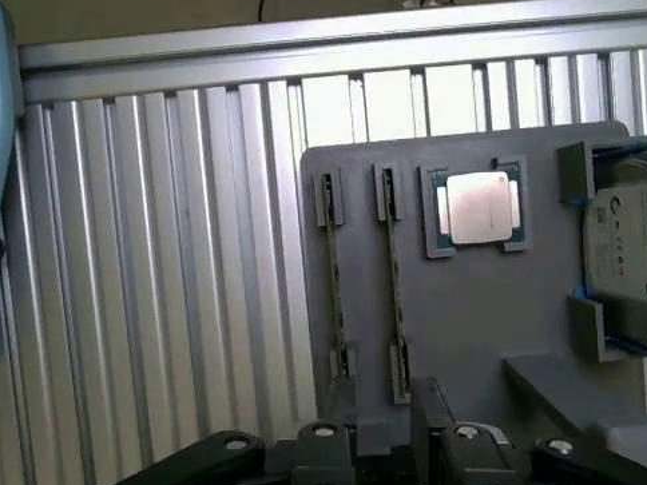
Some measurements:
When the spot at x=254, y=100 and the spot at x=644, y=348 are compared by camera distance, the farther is the spot at x=254, y=100.
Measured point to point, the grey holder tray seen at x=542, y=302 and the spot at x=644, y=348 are 71 millimeters apart.
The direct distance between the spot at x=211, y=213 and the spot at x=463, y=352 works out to 185 millimeters.
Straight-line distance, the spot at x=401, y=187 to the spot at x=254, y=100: 112 millimeters.
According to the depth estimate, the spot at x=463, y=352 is 332 millimeters from the camera.
